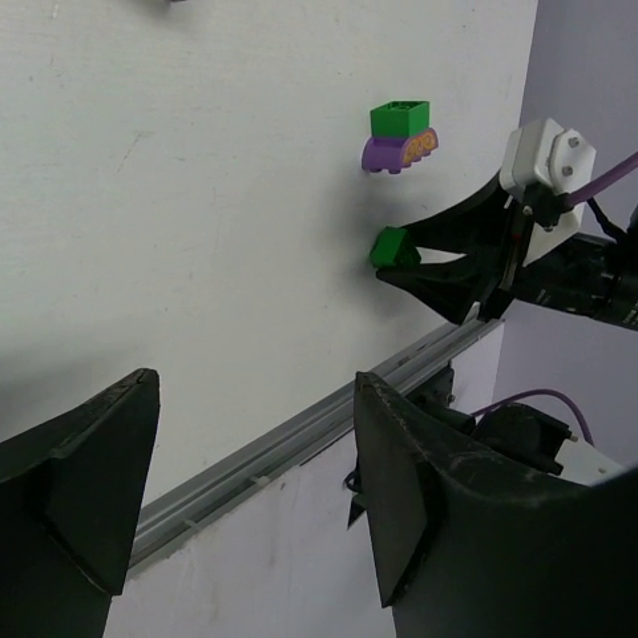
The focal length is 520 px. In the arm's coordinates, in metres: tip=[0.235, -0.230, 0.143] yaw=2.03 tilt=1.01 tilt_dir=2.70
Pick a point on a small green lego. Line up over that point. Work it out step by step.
Small green lego: pixel (394, 249)
Going straight down, the gripper lands at: (31, 302)
Error right in the image ≈ 0.284 m
Error up in the image ≈ -0.015 m, after correcting for the viewing angle (in raw pixels, the point is above the landing spot)
Image right, in the arm's axes = (cos(yaw), sin(yaw)) = (cos(2.03), sin(2.03)) = (-0.443, 0.896)
Image up, in the arm's axes = (-sin(yaw), cos(yaw)) = (-0.896, -0.443)
Move = error right × image right + error up × image up = 0.284 × (-0.443, 0.896) + (-0.015) × (-0.896, -0.443) = (-0.112, 0.261) m
Target = tip + move = (0.235, -0.230) + (-0.112, 0.261) = (0.123, 0.031) m
Distance to move = √((-0.112)² + 0.261²) = 0.284 m
Lined up to begin with (within 0.02 m)? 0.284 ≥ 0.02, so no
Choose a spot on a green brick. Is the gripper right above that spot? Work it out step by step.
Green brick: pixel (396, 118)
Going straight down, the gripper lands at: (31, 302)
Error right in the image ≈ 0.266 m
Error up in the image ≈ 0.083 m
Image right, in the arm's axes = (cos(yaw), sin(yaw)) = (cos(2.03), sin(2.03)) = (-0.443, 0.896)
Image up, in the arm's axes = (-sin(yaw), cos(yaw)) = (-0.896, -0.443)
Move = error right × image right + error up × image up = 0.266 × (-0.443, 0.896) + 0.083 × (-0.896, -0.443) = (-0.192, 0.202) m
Target = tip + move = (0.235, -0.230) + (-0.192, 0.202) = (0.043, -0.028) m
Distance to move = √((-0.192)² + 0.202²) = 0.279 m
Lined up (within 0.02 m)? 0.279 ≥ 0.02, so no
